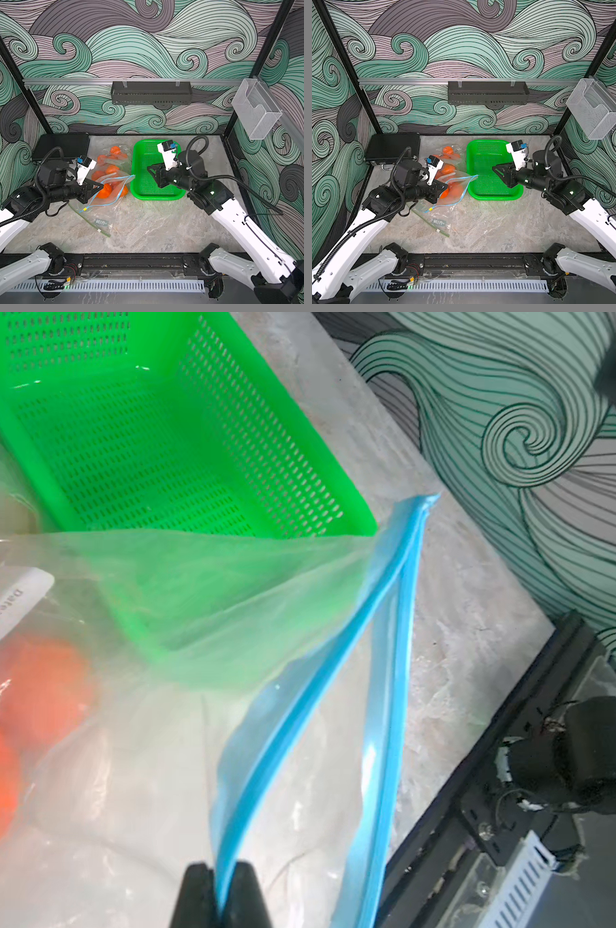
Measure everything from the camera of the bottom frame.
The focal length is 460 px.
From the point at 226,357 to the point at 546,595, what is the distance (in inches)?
23.03

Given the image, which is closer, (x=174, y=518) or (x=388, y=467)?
(x=174, y=518)

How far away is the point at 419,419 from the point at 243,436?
395mm

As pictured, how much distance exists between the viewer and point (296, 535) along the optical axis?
0.48 metres

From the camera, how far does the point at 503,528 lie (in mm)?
780

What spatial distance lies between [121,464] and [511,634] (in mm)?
525

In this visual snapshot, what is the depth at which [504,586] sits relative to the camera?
0.70 meters

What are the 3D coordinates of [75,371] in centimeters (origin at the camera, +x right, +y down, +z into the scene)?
(-24.0, -24.1, 43.4)

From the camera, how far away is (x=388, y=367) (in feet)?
2.51

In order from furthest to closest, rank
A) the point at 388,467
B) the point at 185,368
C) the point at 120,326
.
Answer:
the point at 388,467 > the point at 185,368 > the point at 120,326

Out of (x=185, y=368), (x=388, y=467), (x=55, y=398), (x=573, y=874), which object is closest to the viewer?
(x=55, y=398)

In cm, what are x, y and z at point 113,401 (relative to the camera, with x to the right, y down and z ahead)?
(-20.5, -21.4, 44.9)

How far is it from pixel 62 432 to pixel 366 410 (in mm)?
445

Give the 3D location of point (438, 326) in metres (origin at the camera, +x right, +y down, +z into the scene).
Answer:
(0.177, -0.392, 0.706)

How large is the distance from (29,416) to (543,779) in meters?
0.59

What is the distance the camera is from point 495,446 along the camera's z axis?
737 mm

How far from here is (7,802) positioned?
23.7 centimetres

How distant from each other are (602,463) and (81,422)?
647 millimetres

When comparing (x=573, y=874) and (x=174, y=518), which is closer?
(x=174, y=518)

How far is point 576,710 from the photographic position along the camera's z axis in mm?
485

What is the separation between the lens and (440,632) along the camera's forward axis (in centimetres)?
59.1

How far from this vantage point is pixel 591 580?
0.75 m
